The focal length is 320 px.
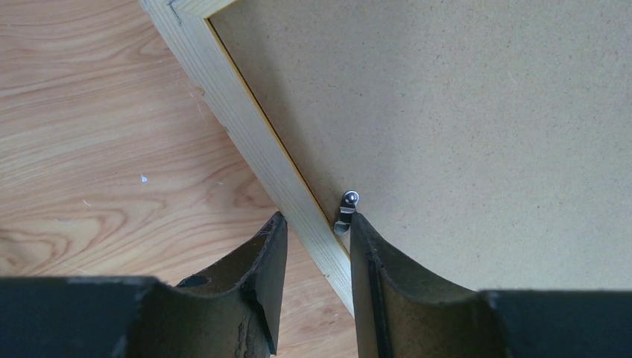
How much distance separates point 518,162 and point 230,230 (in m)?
0.147

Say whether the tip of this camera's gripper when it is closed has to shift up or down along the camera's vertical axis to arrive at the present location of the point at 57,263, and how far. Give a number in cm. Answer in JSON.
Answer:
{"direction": "down", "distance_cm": 2.1}

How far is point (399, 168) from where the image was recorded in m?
0.152

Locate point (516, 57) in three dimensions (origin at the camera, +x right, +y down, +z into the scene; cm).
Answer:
(8.1, -5.2, 13.3)

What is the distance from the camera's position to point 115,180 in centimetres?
13.6

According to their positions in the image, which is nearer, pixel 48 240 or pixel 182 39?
pixel 182 39

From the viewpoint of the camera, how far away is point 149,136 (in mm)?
130

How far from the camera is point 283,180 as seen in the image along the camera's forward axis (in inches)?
5.59

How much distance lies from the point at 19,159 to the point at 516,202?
0.759ft

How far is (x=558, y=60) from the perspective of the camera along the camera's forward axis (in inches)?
5.38

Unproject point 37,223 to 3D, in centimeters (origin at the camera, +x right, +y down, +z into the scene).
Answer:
(-12.4, 1.8, 13.9)

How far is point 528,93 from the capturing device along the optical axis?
0.142m

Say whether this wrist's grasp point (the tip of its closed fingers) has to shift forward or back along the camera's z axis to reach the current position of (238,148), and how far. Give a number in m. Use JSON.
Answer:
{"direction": "back", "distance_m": 0.019}

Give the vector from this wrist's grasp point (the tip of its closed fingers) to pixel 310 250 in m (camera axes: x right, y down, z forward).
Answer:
(-0.004, 0.017, 0.014)

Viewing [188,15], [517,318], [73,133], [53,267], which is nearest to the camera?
[517,318]

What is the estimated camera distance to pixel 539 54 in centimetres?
13.4

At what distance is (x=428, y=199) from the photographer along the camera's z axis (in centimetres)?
16.4

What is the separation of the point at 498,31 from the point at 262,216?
5.08 inches

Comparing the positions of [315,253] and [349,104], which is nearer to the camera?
[349,104]

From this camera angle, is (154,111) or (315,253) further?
(315,253)

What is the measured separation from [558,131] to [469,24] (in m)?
0.075

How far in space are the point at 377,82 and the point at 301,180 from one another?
2.07 inches

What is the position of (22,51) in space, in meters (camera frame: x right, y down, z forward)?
(-0.102, -0.045, 0.109)

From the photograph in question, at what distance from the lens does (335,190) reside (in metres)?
0.153

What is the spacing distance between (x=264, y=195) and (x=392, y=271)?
0.084m

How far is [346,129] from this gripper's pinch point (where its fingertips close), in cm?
4.3

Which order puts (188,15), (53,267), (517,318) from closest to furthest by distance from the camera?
(517,318), (188,15), (53,267)
